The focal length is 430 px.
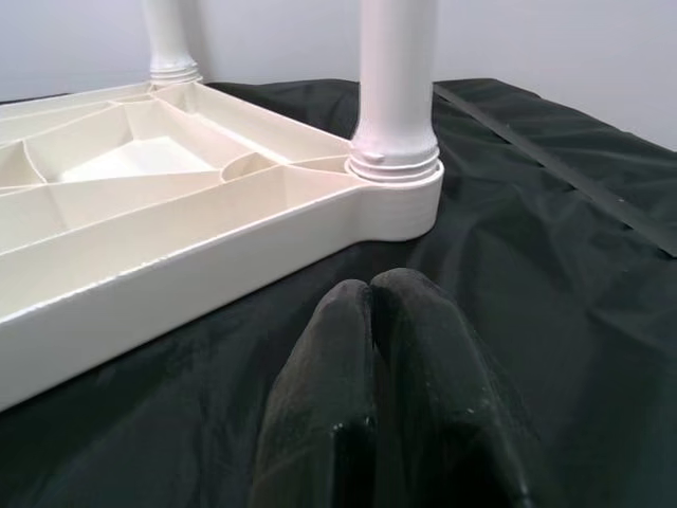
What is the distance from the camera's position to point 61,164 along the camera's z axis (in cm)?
29.2

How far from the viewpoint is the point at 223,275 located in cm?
17.8

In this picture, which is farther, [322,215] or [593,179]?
[593,179]

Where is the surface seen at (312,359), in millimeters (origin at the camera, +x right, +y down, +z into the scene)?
(-4, 17, 65)

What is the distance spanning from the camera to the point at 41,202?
22.5 cm

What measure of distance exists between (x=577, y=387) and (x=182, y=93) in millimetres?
369

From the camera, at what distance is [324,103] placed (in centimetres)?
40.3

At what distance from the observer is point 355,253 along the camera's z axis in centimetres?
21.4

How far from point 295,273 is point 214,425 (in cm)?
8.2

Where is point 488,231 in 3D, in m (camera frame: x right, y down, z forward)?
(0.076, -0.009, 0.220)

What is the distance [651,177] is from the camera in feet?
0.905

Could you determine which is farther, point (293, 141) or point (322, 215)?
point (293, 141)

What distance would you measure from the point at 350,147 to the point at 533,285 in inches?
4.84

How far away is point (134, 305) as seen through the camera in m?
0.160

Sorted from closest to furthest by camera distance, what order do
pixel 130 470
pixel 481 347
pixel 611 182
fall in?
pixel 481 347 < pixel 130 470 < pixel 611 182

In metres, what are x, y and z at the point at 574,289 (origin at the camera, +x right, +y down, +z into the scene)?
(0.100, 0.017, 0.183)

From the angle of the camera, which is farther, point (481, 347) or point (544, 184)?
point (544, 184)

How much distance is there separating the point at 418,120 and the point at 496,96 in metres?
0.284

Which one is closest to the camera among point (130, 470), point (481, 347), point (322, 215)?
point (481, 347)

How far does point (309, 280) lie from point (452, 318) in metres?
0.130

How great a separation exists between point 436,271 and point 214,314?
0.099m

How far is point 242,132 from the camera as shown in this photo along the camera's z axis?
1.103 feet

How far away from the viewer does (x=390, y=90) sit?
0.187 metres
